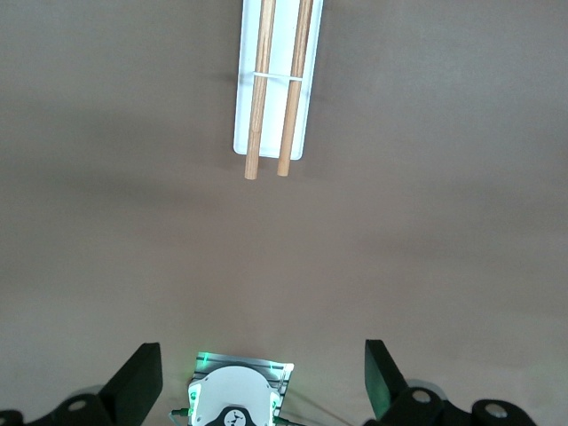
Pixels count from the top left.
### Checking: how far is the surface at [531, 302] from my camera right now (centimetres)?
68.1cm.

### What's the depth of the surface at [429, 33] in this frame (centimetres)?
48.5cm.

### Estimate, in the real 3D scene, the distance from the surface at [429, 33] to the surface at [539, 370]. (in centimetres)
74.9cm.

